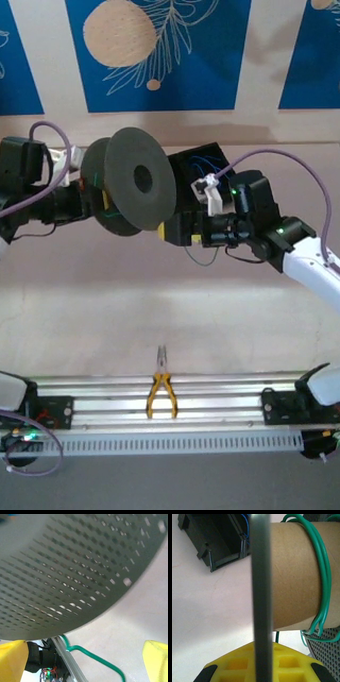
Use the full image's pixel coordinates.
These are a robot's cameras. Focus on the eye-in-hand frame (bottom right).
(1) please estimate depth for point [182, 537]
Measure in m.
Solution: 0.382 m
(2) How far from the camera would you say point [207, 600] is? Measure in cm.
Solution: 39.0 cm
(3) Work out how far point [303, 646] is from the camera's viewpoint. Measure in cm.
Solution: 58.8 cm
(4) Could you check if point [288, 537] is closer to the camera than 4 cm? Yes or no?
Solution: no
